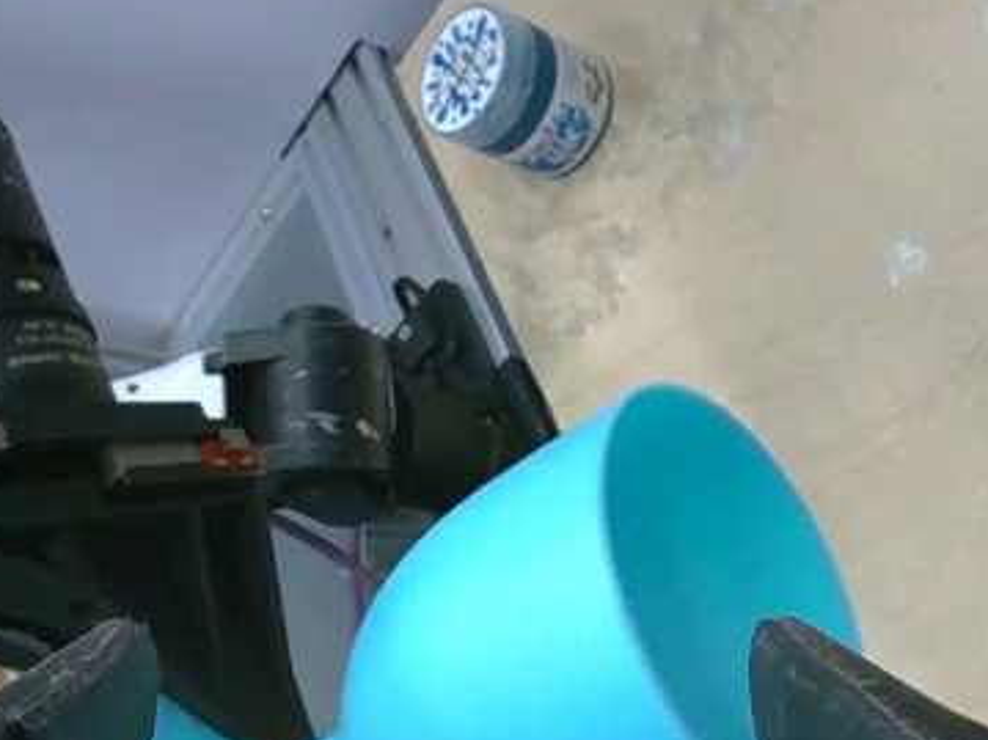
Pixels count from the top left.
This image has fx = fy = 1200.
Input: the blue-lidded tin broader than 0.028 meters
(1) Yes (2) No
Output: 1
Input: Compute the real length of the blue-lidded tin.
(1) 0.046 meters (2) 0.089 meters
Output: 2
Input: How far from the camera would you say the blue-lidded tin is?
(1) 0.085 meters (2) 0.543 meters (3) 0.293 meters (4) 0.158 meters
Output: 2
